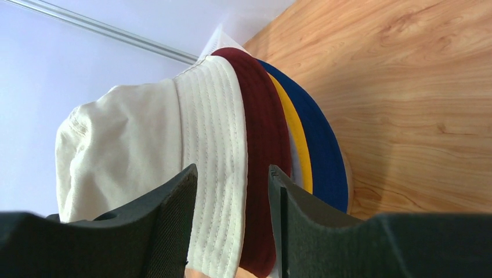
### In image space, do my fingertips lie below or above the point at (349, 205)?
above

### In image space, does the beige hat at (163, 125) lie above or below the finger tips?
above

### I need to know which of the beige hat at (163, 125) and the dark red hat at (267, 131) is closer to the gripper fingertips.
the dark red hat

